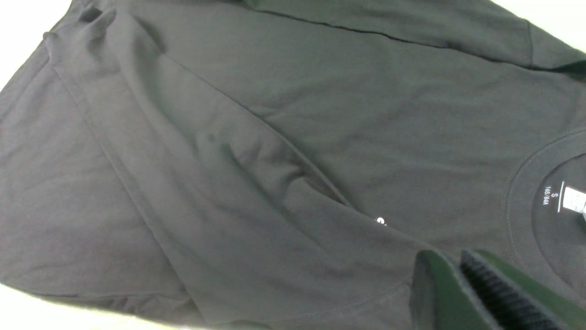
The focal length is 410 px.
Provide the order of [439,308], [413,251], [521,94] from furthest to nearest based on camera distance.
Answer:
1. [521,94]
2. [413,251]
3. [439,308]

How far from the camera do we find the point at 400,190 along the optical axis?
0.398 m

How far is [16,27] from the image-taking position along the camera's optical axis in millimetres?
561

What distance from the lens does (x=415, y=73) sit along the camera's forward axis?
1.492 feet

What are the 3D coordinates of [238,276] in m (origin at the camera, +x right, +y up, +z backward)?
(-0.057, -0.094, -0.379)

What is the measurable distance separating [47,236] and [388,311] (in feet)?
1.108

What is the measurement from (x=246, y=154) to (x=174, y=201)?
0.086 meters

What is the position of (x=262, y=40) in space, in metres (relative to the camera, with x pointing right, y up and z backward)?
(-0.047, 0.159, -0.500)

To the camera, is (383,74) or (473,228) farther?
(383,74)

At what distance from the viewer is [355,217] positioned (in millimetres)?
391

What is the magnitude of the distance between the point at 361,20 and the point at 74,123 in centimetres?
35.4

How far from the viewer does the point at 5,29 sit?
22.13 inches

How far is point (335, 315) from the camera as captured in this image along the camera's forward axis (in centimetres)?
35.5

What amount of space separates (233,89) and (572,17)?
389 millimetres

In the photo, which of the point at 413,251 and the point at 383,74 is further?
the point at 383,74

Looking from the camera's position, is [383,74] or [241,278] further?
[383,74]

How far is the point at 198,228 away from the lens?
0.403 m

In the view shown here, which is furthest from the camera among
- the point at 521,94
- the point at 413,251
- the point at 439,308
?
the point at 521,94

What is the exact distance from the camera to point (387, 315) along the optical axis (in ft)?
1.150

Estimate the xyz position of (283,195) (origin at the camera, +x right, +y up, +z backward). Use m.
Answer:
(-0.018, -0.023, -0.408)

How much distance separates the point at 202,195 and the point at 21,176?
0.208 meters

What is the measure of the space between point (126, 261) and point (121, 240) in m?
0.022

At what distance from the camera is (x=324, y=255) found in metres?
0.378
